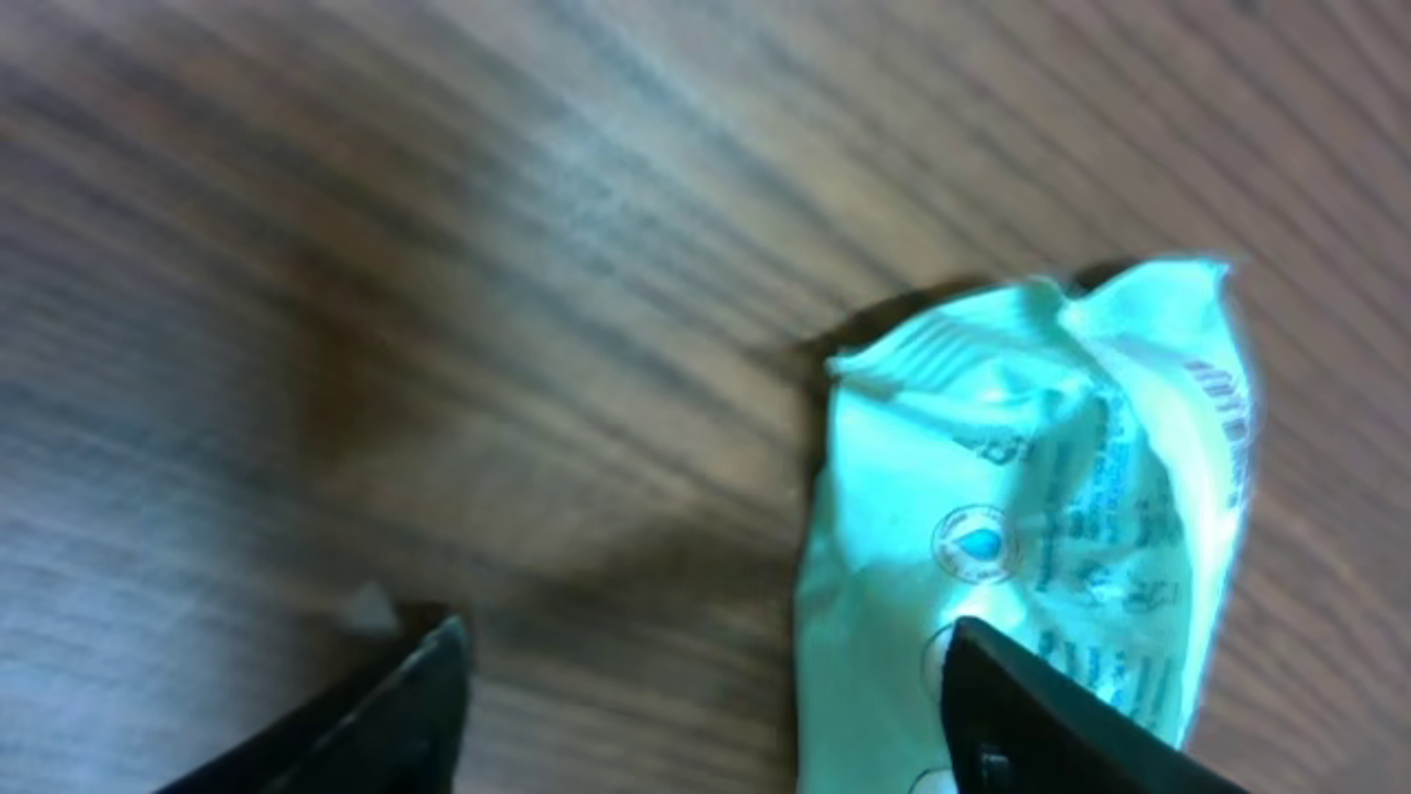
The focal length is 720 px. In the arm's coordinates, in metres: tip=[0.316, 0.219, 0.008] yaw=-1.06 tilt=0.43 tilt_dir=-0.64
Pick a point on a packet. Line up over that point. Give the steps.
Packet: at (1030, 506)
Where the gripper would land: (656, 596)
Gap right in the image ~ 0.054 m
Gap up in the image ~ 0.014 m
Image right, in the arm's axes = (cos(yaw), sin(yaw)) = (cos(-1.06), sin(-1.06)) = (0.489, -0.872)
Image up, in the arm's axes = (-sin(yaw), cos(yaw)) = (0.872, 0.489)
Move = gap right * image right + gap up * image up = 0.054 * (0.489, -0.872) + 0.014 * (0.872, 0.489) = (0.039, -0.040) m
Goal = tip + move = (0.316, 0.219) + (0.039, -0.040) = (0.355, 0.179) m
Distance to move = sqrt(0.039**2 + (-0.040)**2) = 0.056 m
Lined up before moving (within 0.02 m)? 0.056 >= 0.02, so no
